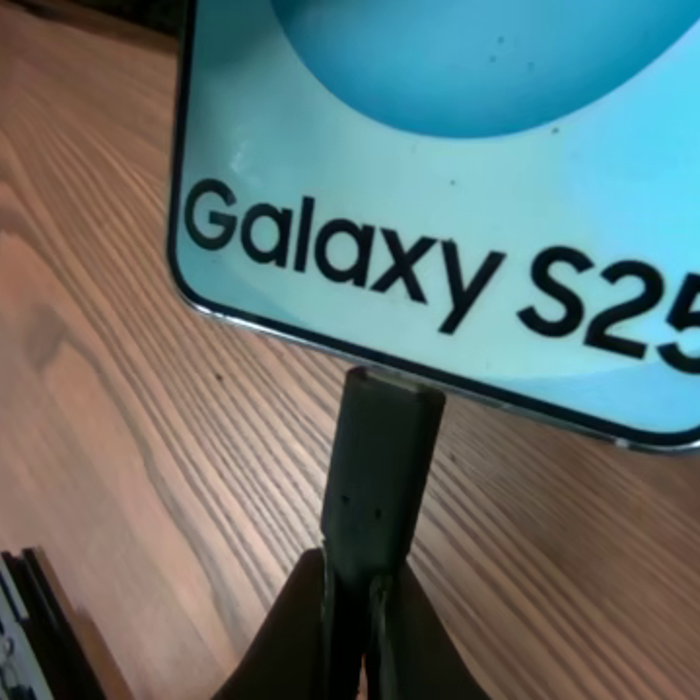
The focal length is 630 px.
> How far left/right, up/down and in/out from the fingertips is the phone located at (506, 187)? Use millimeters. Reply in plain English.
15 mm to the right, 60 mm up and 10 mm back from the fingertips.
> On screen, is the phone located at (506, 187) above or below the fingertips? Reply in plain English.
The phone located at (506, 187) appears above the fingertips in the shot.
